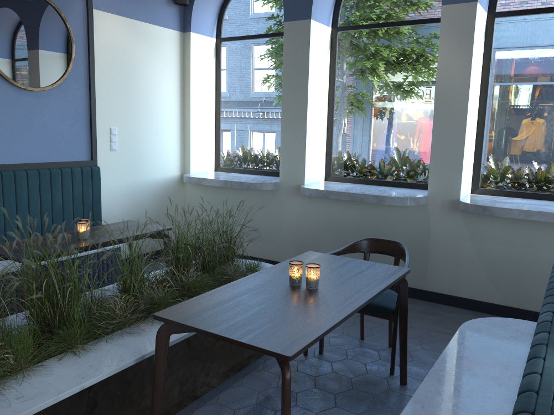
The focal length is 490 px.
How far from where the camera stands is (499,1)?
449 cm

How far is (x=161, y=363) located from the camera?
217 cm

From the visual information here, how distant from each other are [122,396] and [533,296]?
345cm

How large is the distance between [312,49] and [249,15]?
131 centimetres

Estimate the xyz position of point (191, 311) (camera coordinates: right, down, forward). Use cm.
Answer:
(-38, 46, 219)

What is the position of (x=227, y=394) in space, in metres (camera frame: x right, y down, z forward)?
(-0.30, 1.11, 2.92)

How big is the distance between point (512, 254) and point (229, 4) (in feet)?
14.2

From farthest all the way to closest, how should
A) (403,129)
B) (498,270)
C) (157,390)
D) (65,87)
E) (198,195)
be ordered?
(198,195) > (403,129) > (65,87) > (498,270) > (157,390)

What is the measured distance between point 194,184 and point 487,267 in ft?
11.3

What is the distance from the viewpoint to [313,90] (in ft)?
17.0

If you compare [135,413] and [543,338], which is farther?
[135,413]

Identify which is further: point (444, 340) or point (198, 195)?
point (198, 195)

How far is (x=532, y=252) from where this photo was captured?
13.6ft

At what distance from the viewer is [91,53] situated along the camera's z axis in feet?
15.7

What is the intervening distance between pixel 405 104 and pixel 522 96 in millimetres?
1086

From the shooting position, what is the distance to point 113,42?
5.03 meters

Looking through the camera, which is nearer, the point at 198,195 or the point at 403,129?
the point at 403,129

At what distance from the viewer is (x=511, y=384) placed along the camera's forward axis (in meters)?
2.24

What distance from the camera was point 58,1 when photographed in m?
4.48

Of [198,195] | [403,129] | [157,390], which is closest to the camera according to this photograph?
[157,390]

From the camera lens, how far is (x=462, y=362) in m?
2.43

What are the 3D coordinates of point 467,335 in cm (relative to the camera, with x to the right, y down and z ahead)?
(108, 72, 277)

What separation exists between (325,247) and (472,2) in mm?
2651
